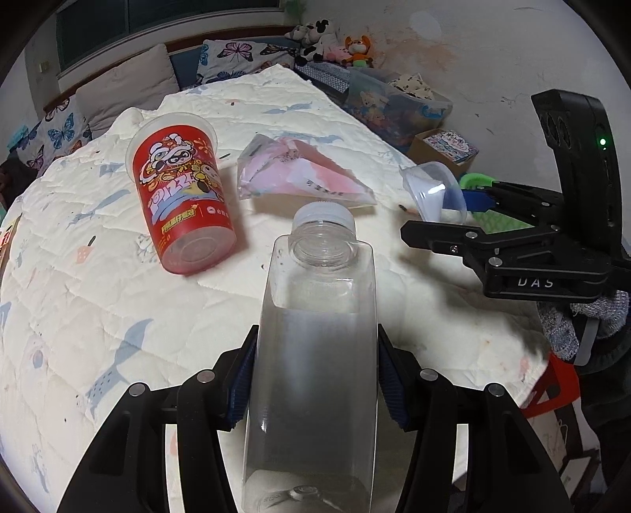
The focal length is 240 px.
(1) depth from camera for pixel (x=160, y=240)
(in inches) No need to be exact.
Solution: The estimated depth of pixel (x=160, y=240) from the camera is 5 in.
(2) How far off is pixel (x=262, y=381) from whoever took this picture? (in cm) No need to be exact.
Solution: From the viewpoint of this photo, pixel (x=262, y=381) is 9 cm away.
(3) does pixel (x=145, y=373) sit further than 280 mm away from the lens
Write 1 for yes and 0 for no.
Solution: 0
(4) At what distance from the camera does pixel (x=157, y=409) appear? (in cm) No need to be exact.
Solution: The range from the camera to pixel (x=157, y=409) is 6 cm.
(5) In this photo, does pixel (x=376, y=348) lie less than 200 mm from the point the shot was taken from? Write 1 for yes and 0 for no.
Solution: 1
